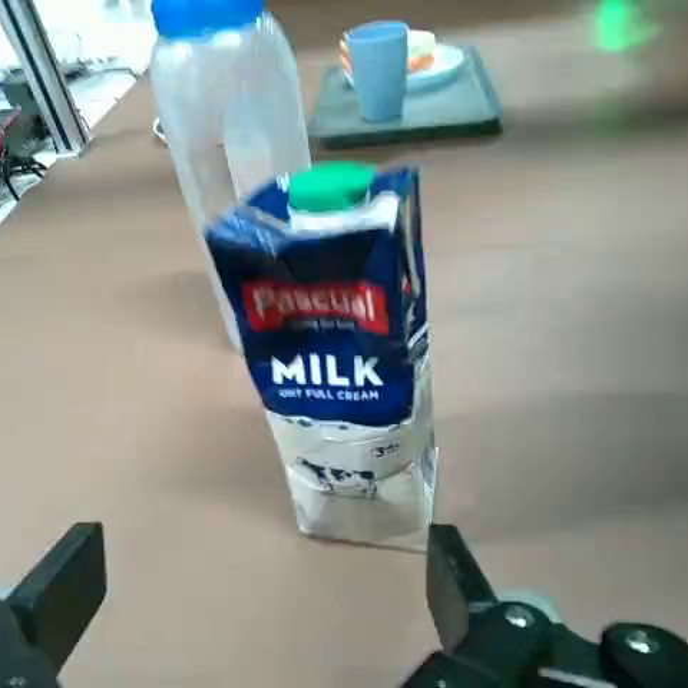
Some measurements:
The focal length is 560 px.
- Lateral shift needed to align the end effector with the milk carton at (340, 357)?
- My estimate is 2.3 centimeters right.
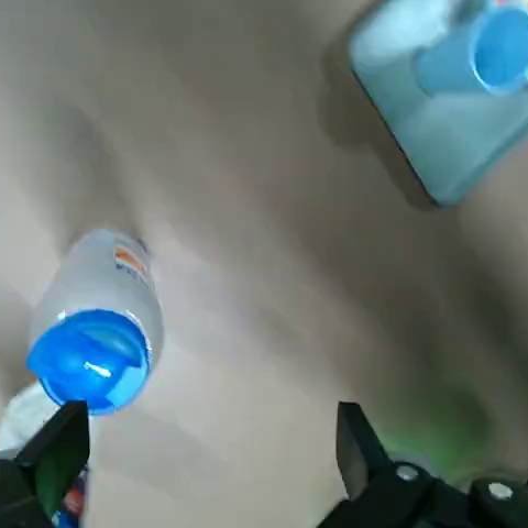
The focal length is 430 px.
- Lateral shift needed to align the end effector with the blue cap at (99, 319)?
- My estimate is 7.2 centimeters left.
